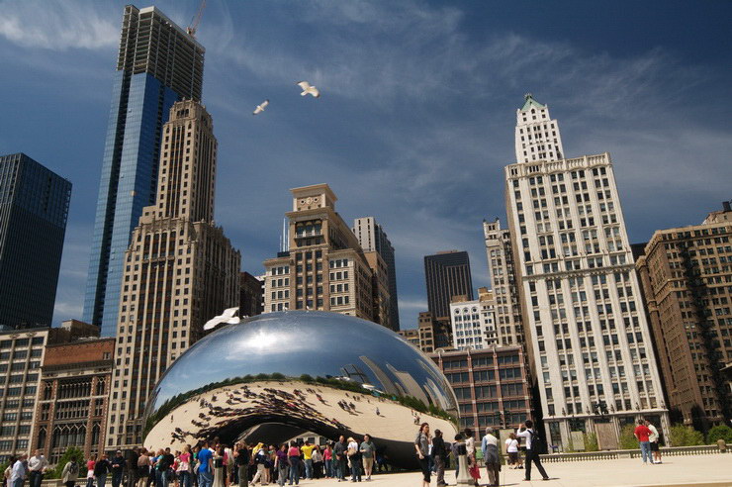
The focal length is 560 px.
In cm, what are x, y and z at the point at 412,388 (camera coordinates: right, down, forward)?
(166, 513, 1989)

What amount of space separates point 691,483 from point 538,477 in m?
6.40

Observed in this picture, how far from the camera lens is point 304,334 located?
20406mm

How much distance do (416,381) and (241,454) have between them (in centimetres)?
647

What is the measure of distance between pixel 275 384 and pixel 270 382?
18cm

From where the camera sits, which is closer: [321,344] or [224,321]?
[321,344]

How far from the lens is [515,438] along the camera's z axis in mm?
19422

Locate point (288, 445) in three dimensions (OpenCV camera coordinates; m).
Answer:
(-2.96, 7.71, 21.42)

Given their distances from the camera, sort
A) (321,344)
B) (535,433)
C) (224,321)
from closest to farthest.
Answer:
(535,433), (321,344), (224,321)

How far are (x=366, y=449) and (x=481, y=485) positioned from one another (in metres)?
4.33

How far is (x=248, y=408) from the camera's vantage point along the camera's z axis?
19.6 metres

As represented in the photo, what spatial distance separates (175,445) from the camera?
65.5 ft

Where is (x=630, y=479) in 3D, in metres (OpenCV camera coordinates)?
(6.79, 6.05, 14.43)

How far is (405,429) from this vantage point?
19516 mm

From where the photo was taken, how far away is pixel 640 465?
21.6 metres

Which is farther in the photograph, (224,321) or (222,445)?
(224,321)

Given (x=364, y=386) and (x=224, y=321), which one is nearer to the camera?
(x=364, y=386)

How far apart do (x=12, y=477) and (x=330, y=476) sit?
11360mm

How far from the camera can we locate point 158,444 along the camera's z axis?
20.3 m

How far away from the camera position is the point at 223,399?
63.7ft

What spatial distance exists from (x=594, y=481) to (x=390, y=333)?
9.73m

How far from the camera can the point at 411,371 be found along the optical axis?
20.3 metres

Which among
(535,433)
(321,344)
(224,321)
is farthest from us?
(224,321)
